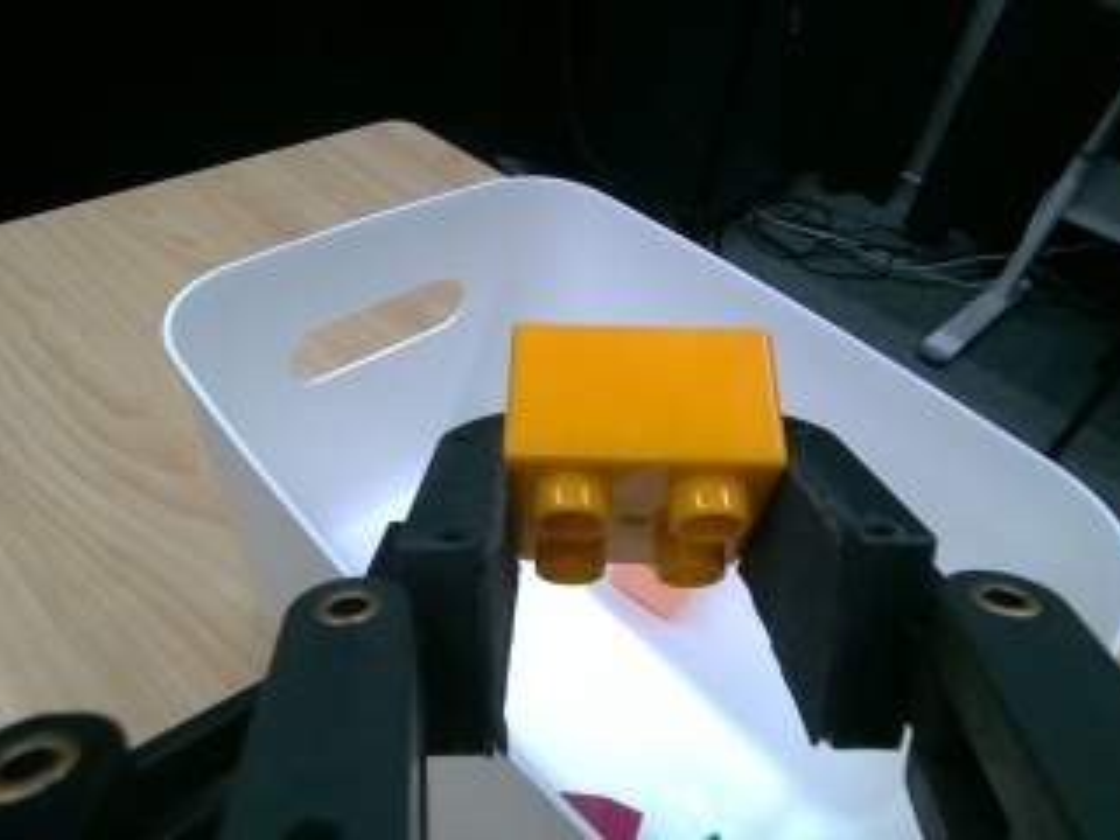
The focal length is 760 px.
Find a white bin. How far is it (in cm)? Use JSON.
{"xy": [656, 726], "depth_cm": 30.5}
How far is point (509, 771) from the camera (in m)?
0.15
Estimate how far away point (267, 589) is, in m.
0.28
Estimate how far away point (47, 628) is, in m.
0.30
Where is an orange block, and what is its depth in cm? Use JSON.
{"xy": [645, 442], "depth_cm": 8.8}
